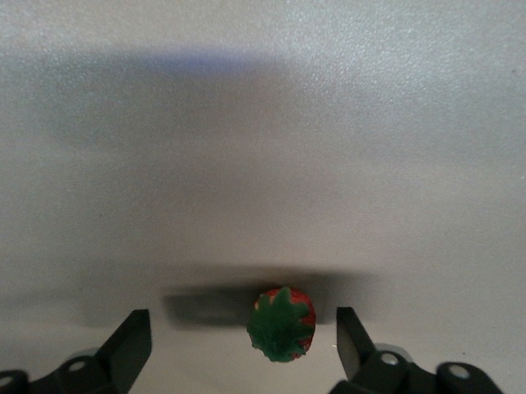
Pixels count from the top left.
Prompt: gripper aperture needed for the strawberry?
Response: roughly 2.8 cm

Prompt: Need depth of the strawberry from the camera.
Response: 13.6 cm or so.

